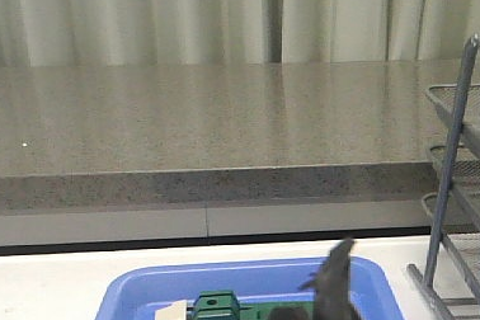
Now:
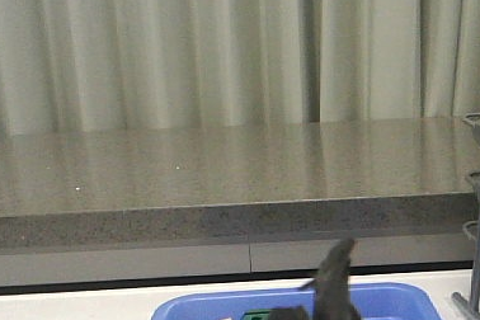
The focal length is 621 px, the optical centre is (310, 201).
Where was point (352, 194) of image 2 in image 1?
[311, 160]
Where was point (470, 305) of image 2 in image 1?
[424, 281]
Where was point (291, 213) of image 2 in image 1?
[249, 179]
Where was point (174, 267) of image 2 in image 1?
[129, 231]
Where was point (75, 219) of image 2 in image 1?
[22, 182]
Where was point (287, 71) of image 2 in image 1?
[248, 8]
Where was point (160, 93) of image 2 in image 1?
[112, 27]
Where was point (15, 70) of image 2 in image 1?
out of view
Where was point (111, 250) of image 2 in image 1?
[61, 214]
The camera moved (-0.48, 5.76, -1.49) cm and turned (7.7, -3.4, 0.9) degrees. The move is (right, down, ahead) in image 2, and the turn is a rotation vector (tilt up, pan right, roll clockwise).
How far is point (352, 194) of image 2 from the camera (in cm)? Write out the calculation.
In image 1: (311, 160)
Lens distortion: small
With the camera's turn undone = (311, 160) rotated by (-7.7, 3.4, -0.9) degrees = (348, 243)
Disparity in y = 243 − 194 = 49 px
Pixels from centre = 243 − 201 = 42 px
Depth = (focal length × move down − pixels from centre × move ahead) / disparity = (621 × 5.76 − 42 × (-1.49)) / 49 = (3576.96 − (-62.58)) / 49 = 3639.54 / 49 = 74.3 cm
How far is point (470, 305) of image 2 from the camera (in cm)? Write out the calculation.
In image 1: (424, 281)
Lens distortion: small
With the camera's turn undone = (424, 281) rotated by (-7.7, 3.4, -0.9) degrees = (468, 367)
Disparity in y = 367 − 305 = 62 px
Pixels from centre = 367 − 201 = 166 px
Depth = (focal length × move down − pixels from centre × move ahead) / disparity = (621 × 5.76 − 166 × (-1.49)) / 62 = (3576.96 − (-247.34)) / 62 = 3824.3 / 62 = 61.7 cm
